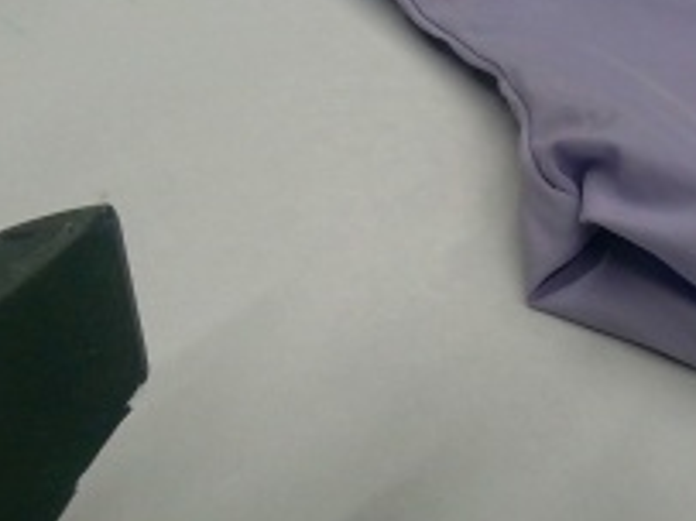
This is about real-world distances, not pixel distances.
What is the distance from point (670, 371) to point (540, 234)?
0.128 ft

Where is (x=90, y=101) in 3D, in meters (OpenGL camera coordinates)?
(-0.063, 0.040, -0.199)

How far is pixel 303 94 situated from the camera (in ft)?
0.645

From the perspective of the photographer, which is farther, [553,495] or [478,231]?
[478,231]

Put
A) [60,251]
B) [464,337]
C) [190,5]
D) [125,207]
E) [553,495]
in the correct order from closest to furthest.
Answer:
[60,251] → [553,495] → [464,337] → [125,207] → [190,5]

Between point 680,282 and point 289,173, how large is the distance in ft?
0.297

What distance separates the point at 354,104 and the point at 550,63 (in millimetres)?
55

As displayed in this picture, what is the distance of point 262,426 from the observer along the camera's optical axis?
13.4cm

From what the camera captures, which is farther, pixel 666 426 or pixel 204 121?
pixel 204 121

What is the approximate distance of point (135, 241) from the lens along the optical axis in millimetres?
166

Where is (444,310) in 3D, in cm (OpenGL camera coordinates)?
(1.9, -1.0, -14.8)

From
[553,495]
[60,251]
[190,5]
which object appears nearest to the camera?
[60,251]

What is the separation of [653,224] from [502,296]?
33 mm

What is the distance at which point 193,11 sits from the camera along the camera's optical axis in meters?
0.225

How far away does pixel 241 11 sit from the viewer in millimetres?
224

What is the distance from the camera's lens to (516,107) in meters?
0.182

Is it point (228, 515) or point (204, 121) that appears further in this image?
point (204, 121)

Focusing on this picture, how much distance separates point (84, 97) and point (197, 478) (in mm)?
112

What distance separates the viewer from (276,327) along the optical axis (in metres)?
0.148

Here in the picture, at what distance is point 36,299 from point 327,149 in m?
0.117

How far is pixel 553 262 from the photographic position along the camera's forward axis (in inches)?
5.85

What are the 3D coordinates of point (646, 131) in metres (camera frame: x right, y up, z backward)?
(0.067, 0.029, -0.160)

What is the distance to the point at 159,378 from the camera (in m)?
0.143
